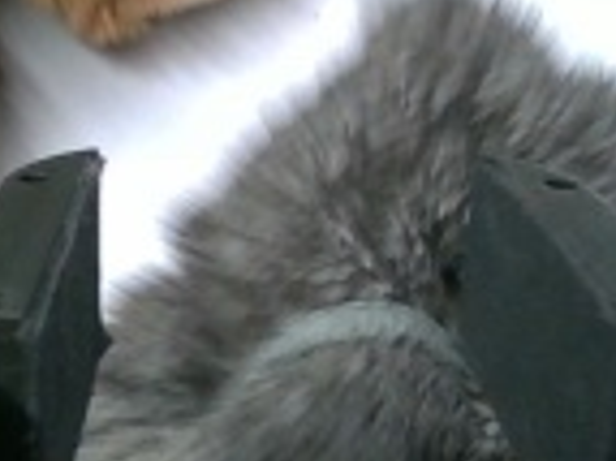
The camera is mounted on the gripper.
Input: Is the spot at (161, 84) in excess of 20 inches from the lens? (yes/no)
Output: no
Input: At what distance from the camera does the spot at (402, 260) appear (inches)? Round it.
Output: 6
Input: The spot at (325, 131) — depth (inches)? Round it.
Output: 6
